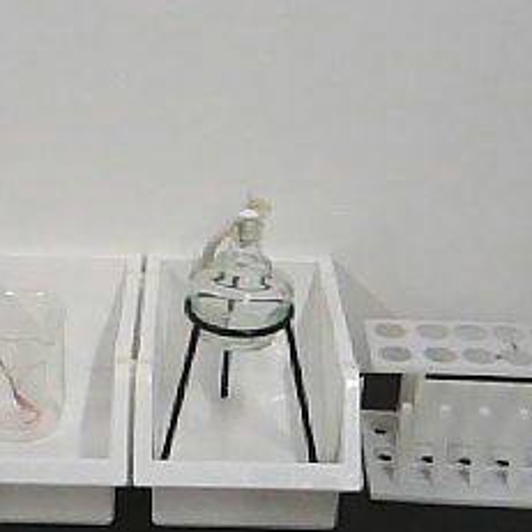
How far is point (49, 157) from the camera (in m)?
0.918
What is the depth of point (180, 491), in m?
0.785
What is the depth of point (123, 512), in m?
0.803
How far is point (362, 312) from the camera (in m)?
0.966
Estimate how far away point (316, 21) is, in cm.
86.2
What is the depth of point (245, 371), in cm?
97.4
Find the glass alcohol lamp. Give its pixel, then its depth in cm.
(240, 284), 86.1 cm
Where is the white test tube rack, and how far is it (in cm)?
(503, 413), 86.1 cm
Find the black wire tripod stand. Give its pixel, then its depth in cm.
(286, 328), 95.7 cm
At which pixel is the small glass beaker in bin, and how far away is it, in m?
(24, 335), 0.963 m
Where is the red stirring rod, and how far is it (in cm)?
(28, 404), 92.3 cm
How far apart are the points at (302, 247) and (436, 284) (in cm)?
11.7
